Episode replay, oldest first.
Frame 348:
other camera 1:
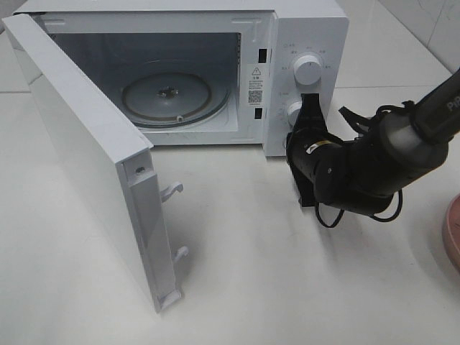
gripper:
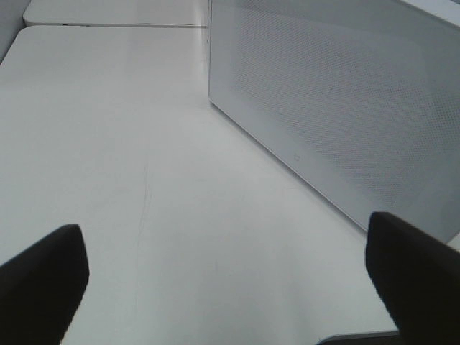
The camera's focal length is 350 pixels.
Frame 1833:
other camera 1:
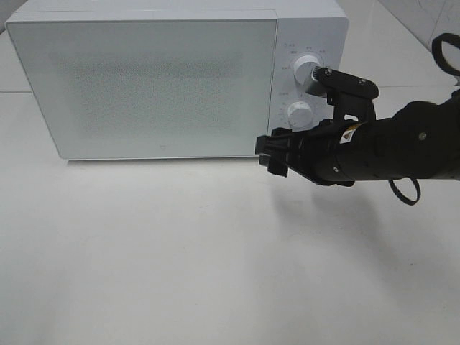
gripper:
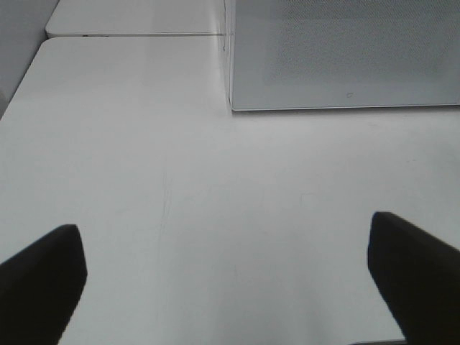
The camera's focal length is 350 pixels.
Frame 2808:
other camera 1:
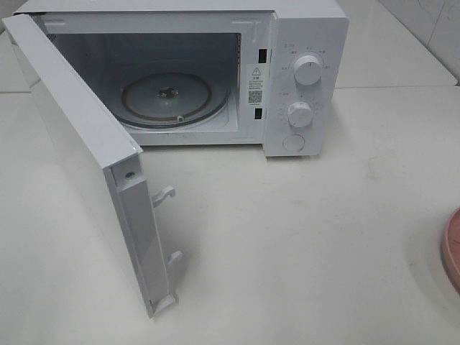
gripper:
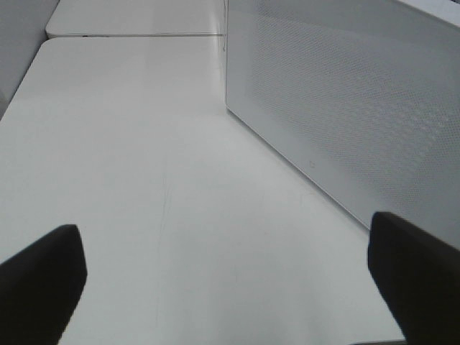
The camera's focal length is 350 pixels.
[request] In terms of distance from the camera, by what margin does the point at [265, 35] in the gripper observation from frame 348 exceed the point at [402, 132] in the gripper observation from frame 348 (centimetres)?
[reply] 8 centimetres
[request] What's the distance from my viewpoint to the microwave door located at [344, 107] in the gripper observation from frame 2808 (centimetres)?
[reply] 36 centimetres
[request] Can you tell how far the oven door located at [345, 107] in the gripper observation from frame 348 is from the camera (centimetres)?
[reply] 36 centimetres
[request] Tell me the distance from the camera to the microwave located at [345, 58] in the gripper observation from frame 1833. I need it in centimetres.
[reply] 48 centimetres
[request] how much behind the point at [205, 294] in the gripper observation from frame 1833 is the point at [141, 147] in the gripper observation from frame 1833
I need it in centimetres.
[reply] 13 centimetres
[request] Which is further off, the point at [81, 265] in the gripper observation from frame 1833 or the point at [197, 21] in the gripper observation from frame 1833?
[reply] the point at [197, 21] in the gripper observation from frame 1833
